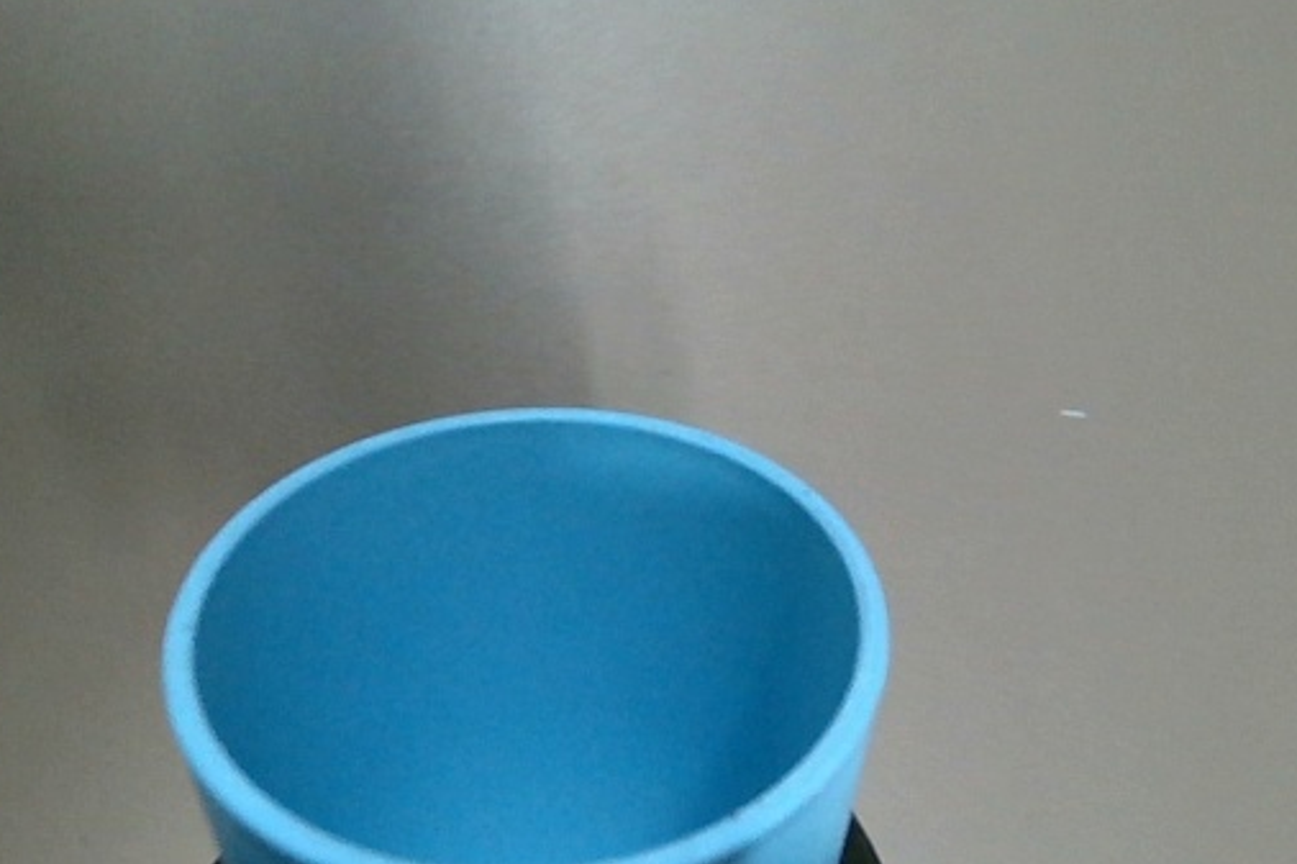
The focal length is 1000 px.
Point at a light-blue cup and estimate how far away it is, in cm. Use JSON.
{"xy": [524, 683], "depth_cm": 16.0}
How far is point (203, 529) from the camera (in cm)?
22.9
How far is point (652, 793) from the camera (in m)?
0.17
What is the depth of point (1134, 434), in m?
0.25
